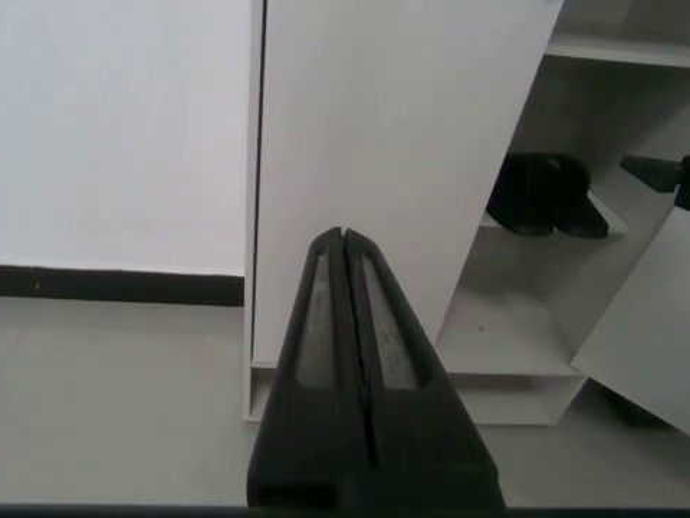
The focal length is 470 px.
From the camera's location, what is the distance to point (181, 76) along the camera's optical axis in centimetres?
54.0

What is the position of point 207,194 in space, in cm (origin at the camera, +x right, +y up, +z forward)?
(-18.8, 8.8, 62.1)

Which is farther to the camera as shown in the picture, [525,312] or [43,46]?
[525,312]

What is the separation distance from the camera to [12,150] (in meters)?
0.552

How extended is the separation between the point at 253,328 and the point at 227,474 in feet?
0.610

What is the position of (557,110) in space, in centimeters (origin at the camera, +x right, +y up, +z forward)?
(27.0, 19.1, 62.1)

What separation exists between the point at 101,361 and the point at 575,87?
0.710 m

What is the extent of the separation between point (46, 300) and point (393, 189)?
567mm

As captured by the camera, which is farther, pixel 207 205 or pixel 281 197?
pixel 207 205

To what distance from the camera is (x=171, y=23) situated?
20.10 inches

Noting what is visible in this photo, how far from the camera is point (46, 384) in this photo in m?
0.570

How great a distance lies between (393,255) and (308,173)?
122 mm

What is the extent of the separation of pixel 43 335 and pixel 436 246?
554 mm

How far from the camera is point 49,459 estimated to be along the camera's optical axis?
502 mm

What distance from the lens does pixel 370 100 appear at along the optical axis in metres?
0.367

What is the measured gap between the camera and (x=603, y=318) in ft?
1.761

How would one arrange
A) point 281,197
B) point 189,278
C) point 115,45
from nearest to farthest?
1. point 281,197
2. point 115,45
3. point 189,278

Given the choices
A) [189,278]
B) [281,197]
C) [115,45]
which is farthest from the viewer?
[189,278]

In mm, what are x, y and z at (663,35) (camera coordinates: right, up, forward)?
(318, 224, 494)

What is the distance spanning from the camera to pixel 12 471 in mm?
484

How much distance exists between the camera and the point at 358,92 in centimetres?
36.3

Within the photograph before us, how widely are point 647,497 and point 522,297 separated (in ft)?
0.953

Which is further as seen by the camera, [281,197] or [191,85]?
[191,85]
